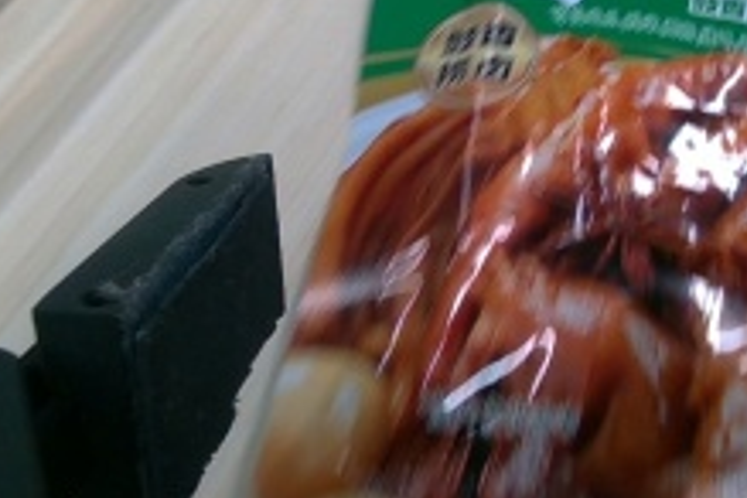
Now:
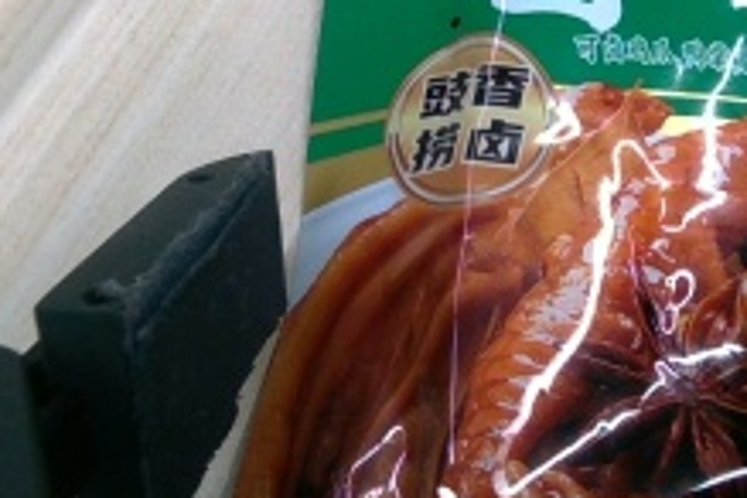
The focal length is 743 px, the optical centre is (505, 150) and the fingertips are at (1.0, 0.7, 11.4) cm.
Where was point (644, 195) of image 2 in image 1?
[595, 103]
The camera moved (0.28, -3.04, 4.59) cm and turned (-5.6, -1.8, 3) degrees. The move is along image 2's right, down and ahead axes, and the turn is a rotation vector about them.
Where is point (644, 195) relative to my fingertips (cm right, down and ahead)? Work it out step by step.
Same point in image 1: (595, 103)
Lens distortion: small
Without the rotation = (595, 103) rotated by (5.6, 1.8, -3) degrees = (615, 24)
Shift in y = 24 - 195 = -171 px
Pixels from centre = 24 - 150 = -126 px
Depth = (focal length * move down - pixels from centre * move ahead) / shift = (743 * (-3.04) - (-126) * 4.59) / (-171) = (-2258.72 - (-578.34)) / (-171) = -1680.38 / (-171) = 9.8 cm
Right of the camera = (x - centre x) * depth / focal length = (644 - 505) * 9.8 / 743 = 1.8 cm
Down from the camera = (y - centre y) * depth / focal length = (195 - 150) * 9.8 / 743 = 0.6 cm
From the fingertips = (right, down, depth) - fingertips = (1.8, 0.6, 9.8) - (1.0, 0.7, 11.4) = (0.8, -0.1, -1.6) cm
Between the fingers? yes
